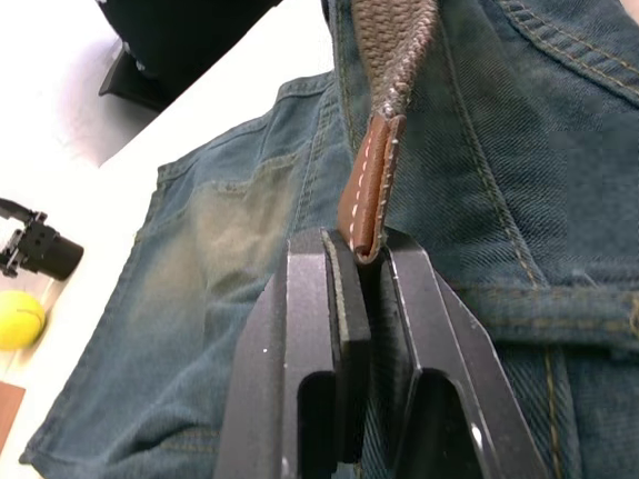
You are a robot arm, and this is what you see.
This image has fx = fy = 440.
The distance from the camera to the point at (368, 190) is 7.7 cm.
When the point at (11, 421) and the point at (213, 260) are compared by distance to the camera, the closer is the point at (213, 260).
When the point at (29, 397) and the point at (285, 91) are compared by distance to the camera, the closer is the point at (285, 91).
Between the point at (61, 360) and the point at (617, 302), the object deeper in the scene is the point at (61, 360).
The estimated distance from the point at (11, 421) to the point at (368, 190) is 46.8 cm.
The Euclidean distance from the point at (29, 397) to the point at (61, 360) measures 4.7 cm.
